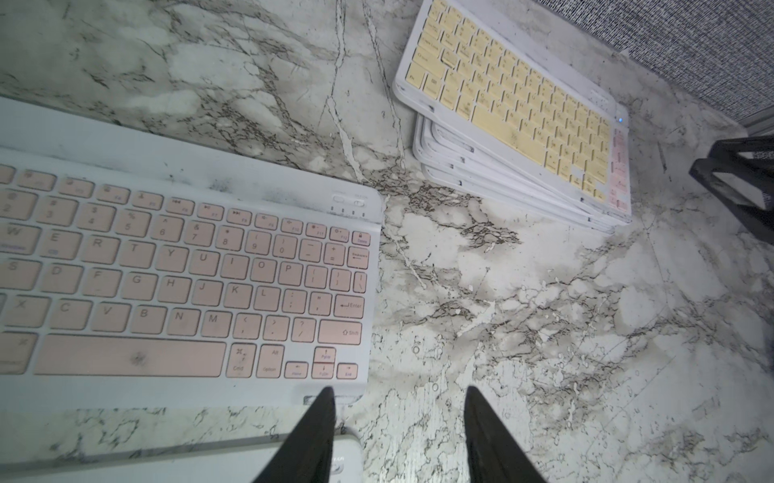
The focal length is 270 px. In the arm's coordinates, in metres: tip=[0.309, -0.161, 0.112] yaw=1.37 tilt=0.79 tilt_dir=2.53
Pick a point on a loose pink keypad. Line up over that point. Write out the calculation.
Loose pink keypad: pixel (167, 272)
Spot straight below the gripper: (343, 359)
Gap right in the picture ~ -0.106 m
Gap up in the picture ~ 0.051 m
Picture right, in the arm's axes = (cos(yaw), sin(yaw)) = (cos(1.37), sin(1.37)) = (0.199, 0.980)
Picture up, in the arm's axes = (-sin(yaw), cos(yaw)) = (-0.980, 0.199)
Move = gap right * picture right + gap up * picture up = -0.106 * (0.199, 0.980) + 0.051 * (-0.980, 0.199) = (-0.071, -0.094) m
Goal = tip + move = (0.309, -0.161) + (-0.071, -0.094) = (0.238, -0.255) m
Distance to move = sqrt((-0.071)**2 + (-0.094)**2) = 0.118 m
Lined up to begin with (within 0.02 m)? 0.118 >= 0.02, so no
